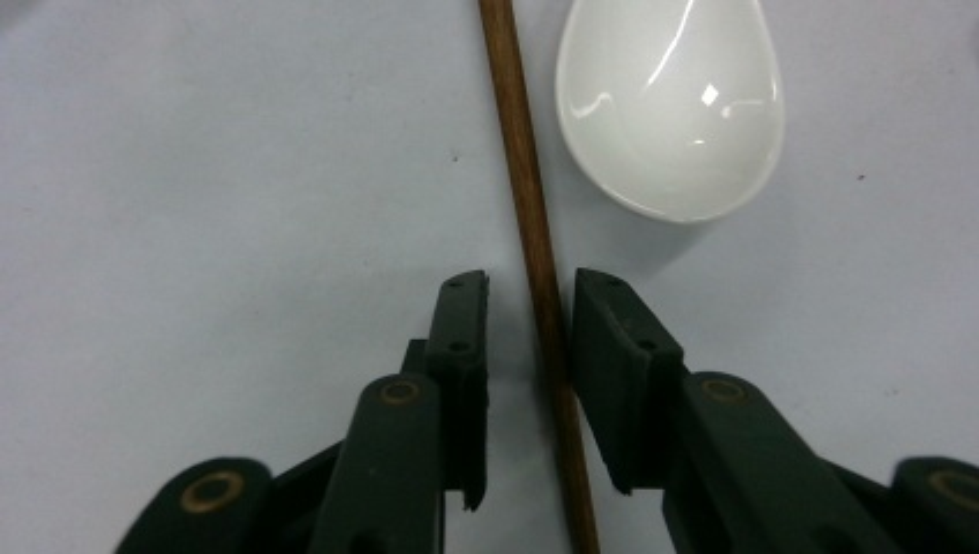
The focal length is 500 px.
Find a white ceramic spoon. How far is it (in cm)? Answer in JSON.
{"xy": [675, 98], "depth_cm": 9.0}
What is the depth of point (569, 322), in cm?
11.0
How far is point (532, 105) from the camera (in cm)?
10.5
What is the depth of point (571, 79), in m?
0.09
